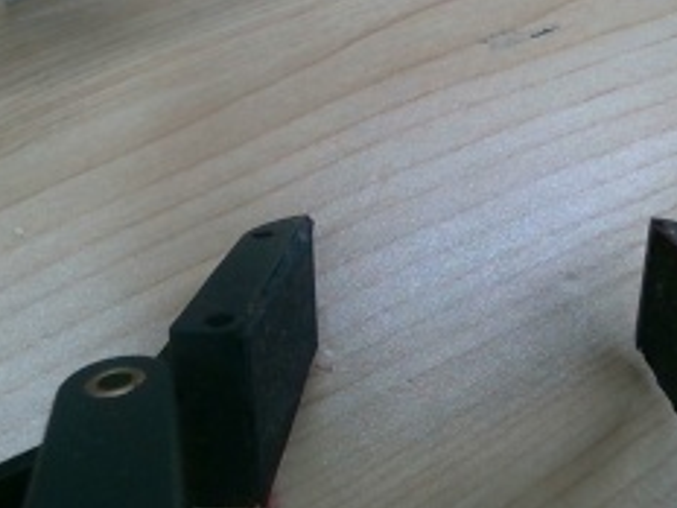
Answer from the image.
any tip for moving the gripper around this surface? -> Keep the finger tips from dragging so they don't scratch the surface.
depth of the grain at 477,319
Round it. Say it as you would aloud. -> Eleven centimetres
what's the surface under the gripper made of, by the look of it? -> It looks like pale wood.
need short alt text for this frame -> Open black gripper above a bare wooden surface
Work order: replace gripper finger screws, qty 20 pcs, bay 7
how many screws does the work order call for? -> 20 pcs
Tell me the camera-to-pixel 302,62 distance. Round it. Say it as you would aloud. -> Fourteen centimetres
